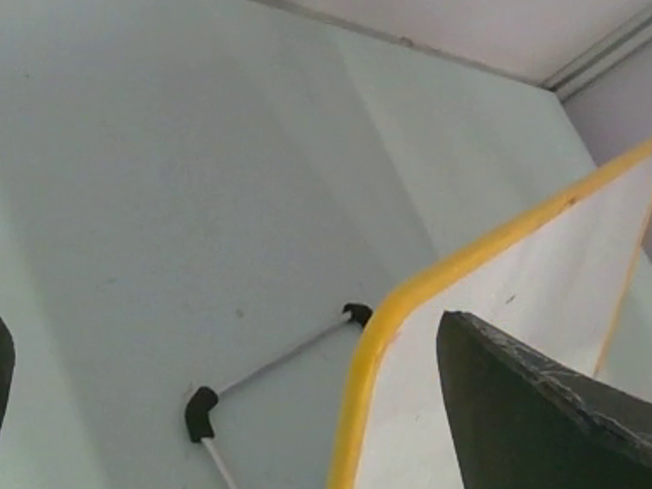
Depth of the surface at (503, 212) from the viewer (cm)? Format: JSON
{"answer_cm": 64.4}
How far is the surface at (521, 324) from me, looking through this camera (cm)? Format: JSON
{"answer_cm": 26.8}
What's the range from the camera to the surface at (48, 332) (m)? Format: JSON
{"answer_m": 0.301}
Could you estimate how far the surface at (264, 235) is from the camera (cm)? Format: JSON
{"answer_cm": 42.6}
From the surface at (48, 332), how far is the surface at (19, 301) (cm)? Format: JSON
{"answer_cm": 1.8}
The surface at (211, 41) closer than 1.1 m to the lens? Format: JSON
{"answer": true}
